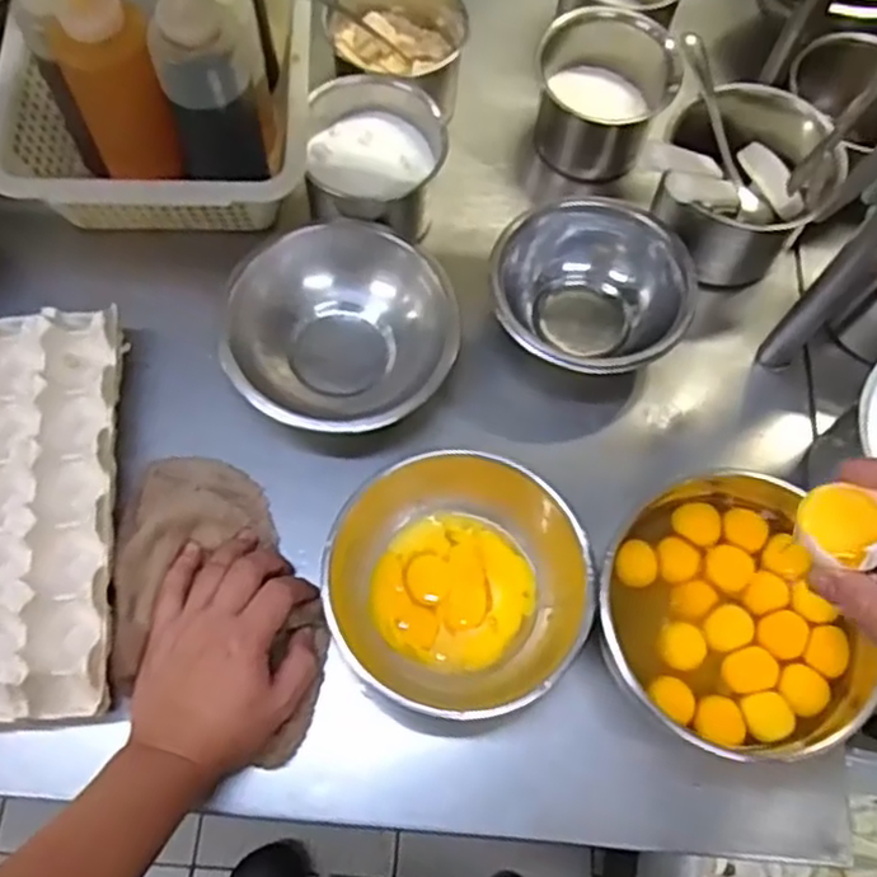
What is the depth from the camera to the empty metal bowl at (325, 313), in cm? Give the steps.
Opposite edges: (222, 327), (461, 325)
Real size across the view ≈ 18.1 cm
Size in pixels = √((461 − 222)² + (327 − 325)²) = 239 px
Focal length ≈ 840 px
Depth = focal length × real size ÷ size in pixels = 840 × 18.1 ÷ 239 = 63.6 cm
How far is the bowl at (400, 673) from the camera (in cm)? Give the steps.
Opposite edges: (321, 585), (595, 585)
Real size across the view ≈ 18.1 cm
Size in pixels = 595 − 321 = 274 px
Depth = focal length × real size ÷ size in pixels = 840 × 18.1 ÷ 274 = 55.5 cm
